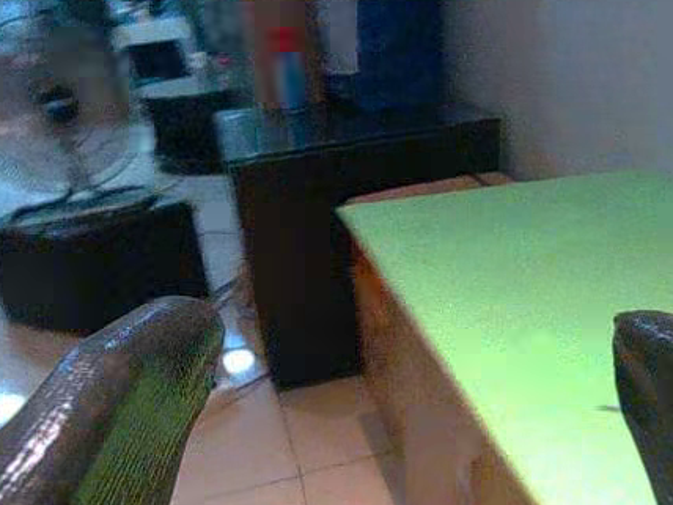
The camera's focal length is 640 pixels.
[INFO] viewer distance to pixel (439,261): 68.1 cm
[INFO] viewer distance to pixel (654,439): 8.7 cm
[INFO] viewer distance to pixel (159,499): 8.2 cm
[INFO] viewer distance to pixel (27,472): 6.1 cm
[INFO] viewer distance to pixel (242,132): 130.5 cm
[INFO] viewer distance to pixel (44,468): 6.2 cm
